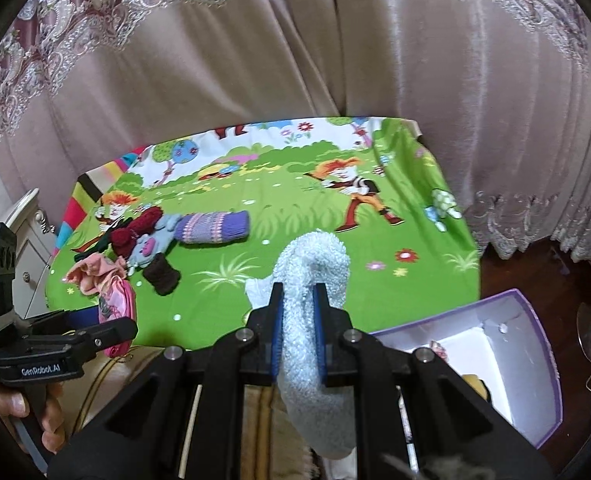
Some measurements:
Estimate, in the real 3D scene, the distance from point [231, 364] to point [449, 69]. I need it in mm. Digits only.
707
How far is point [449, 69] from me, looking through this camera? I need it in mm. Digits only.
390
How far from the camera would you say point [231, 364] is? I need it in mm. Digits only.
64
What's farther from the viewpoint: point [461, 313] or point [410, 149]?
point [410, 149]
